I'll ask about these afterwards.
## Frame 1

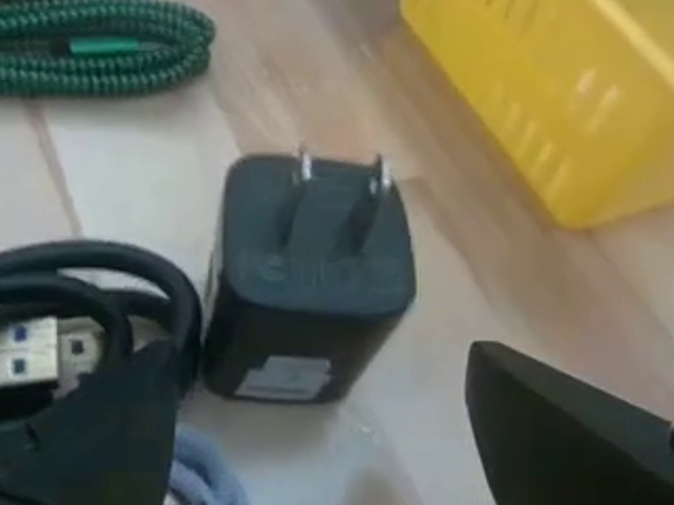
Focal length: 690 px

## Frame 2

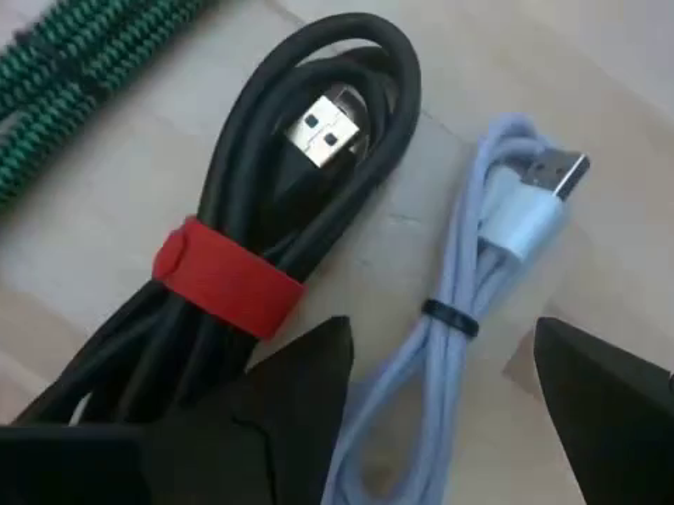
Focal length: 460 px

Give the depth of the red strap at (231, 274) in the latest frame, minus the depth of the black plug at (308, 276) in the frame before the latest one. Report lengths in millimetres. -26 mm
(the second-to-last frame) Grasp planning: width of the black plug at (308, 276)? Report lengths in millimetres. about 35 mm
